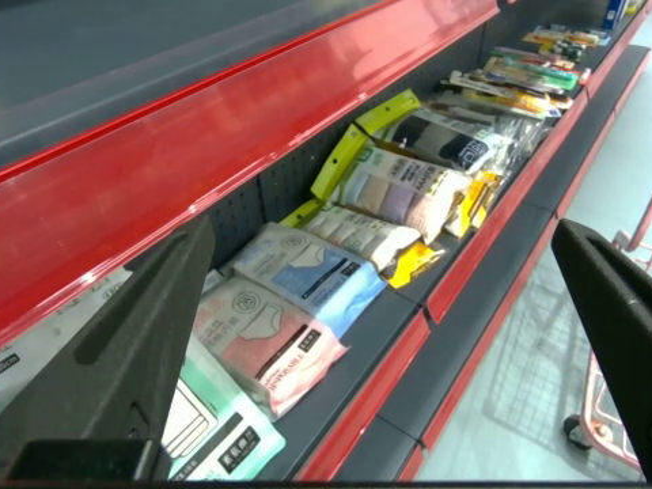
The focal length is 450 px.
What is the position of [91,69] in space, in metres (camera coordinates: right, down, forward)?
(-0.087, -0.065, 0.172)

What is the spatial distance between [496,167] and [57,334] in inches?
26.82

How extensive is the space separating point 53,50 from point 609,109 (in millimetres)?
2054

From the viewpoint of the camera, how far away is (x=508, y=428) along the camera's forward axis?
102.0 cm

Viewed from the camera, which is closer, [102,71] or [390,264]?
[102,71]

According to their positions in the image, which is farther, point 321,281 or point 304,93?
point 321,281

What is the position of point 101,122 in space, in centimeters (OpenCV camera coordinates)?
(-7.3, -4.0, 15.1)

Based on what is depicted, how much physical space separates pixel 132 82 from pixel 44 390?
0.117 m

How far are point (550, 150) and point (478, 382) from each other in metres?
0.584

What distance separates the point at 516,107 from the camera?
1010 millimetres

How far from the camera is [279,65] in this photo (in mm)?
198

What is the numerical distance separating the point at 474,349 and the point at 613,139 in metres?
1.452

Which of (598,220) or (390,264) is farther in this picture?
(598,220)

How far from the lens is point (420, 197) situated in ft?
2.301

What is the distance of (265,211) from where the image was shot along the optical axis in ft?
2.563

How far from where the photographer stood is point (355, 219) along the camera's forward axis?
28.26 inches

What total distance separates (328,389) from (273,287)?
153 millimetres

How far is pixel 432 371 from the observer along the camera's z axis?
99.1cm

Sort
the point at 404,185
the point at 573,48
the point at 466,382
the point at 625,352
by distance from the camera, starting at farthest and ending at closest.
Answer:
the point at 573,48 > the point at 466,382 > the point at 404,185 > the point at 625,352

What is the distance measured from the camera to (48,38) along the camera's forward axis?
0.205m

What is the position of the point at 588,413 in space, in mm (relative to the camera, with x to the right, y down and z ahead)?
(560, 360, 910)

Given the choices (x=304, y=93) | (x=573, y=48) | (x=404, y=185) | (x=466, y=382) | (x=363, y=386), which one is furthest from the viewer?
(x=573, y=48)

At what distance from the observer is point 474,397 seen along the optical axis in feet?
3.521
